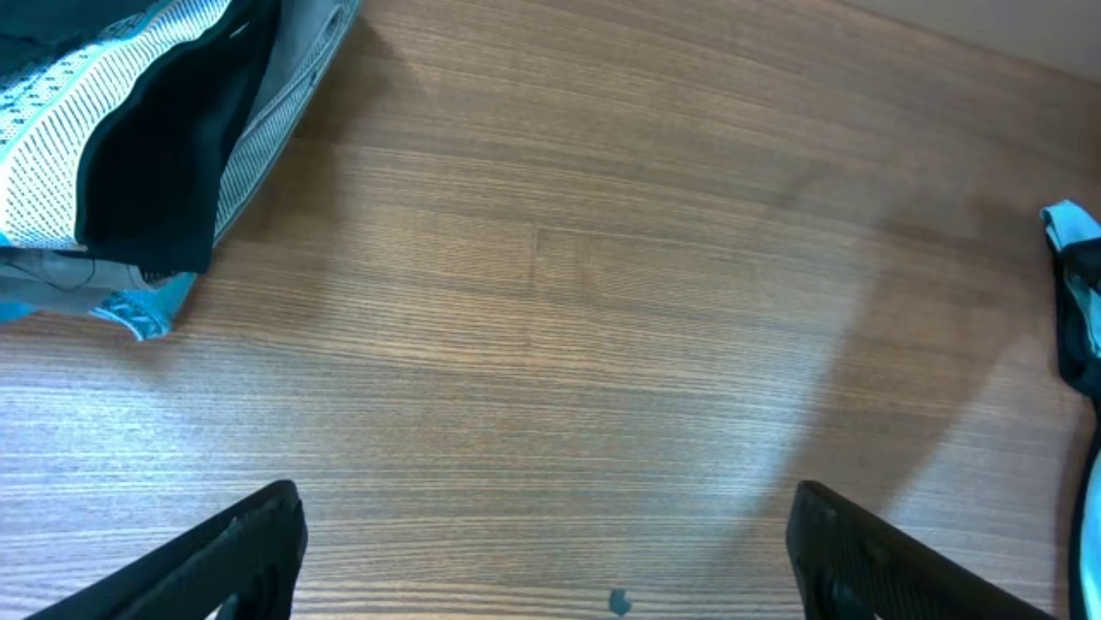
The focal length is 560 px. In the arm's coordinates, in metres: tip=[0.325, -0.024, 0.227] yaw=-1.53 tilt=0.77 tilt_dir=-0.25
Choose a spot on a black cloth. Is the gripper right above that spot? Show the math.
Black cloth: at (159, 147)
Spot straight below the gripper: (435, 480)
Offset right in the image ≈ -0.120 m
Offset up in the image ≈ 0.123 m
Image right, in the arm's axes = (cos(yaw), sin(yaw)) = (cos(-1.53), sin(-1.53)) = (0.041, -0.999)
Image up, in the arm's axes = (-sin(yaw), cos(yaw)) = (0.999, 0.041)
Move = offset right × image right + offset up × image up = -0.120 × (0.041, -0.999) + 0.123 × (0.999, 0.041) = (0.118, 0.125) m
Target = tip + move = (0.325, -0.024) + (0.118, 0.125) = (0.443, 0.101) m
Distance to move = √(0.118² + 0.125²) = 0.172 m
Lined up (within 0.02 m)? 0.172 ≥ 0.02, so no
